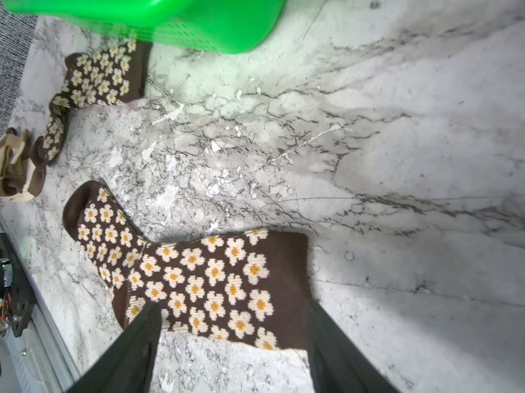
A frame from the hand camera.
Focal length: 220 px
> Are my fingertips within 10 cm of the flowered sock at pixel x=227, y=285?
yes
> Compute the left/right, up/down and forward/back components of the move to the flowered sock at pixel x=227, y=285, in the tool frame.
left by 0.4 cm, down by 5.4 cm and forward by 6.3 cm
